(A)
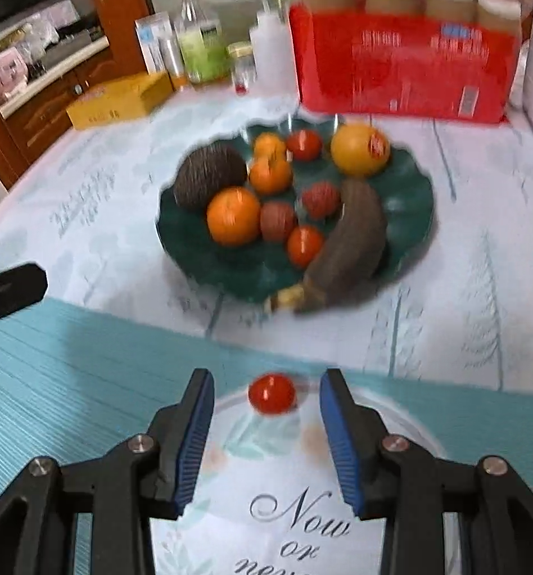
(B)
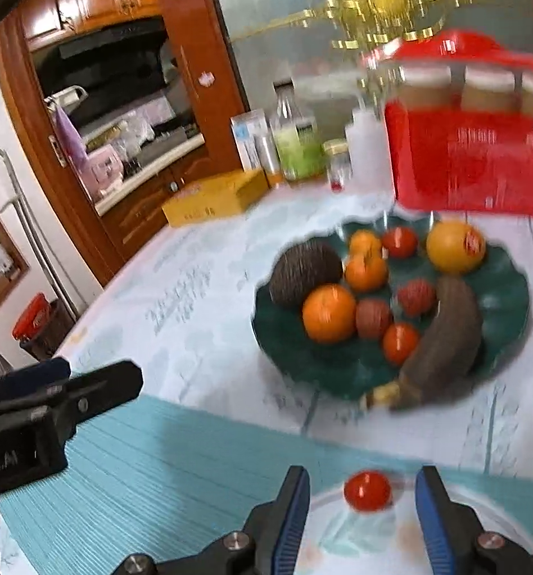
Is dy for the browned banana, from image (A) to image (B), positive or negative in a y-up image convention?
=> negative
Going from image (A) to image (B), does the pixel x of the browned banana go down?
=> no
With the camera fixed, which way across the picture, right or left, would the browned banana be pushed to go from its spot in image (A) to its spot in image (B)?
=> right
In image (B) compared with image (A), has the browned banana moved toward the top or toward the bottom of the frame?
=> toward the bottom
